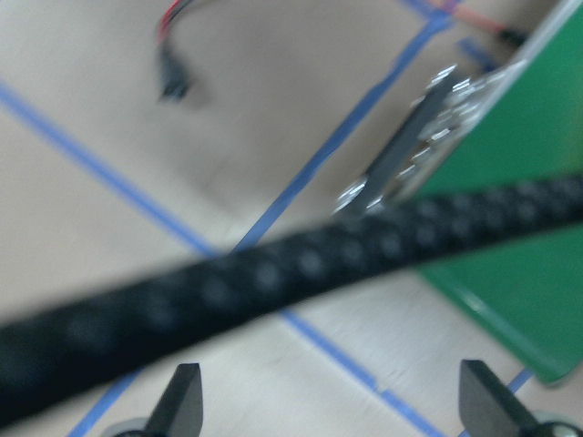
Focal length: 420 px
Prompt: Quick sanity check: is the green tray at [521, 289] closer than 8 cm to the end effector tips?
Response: no

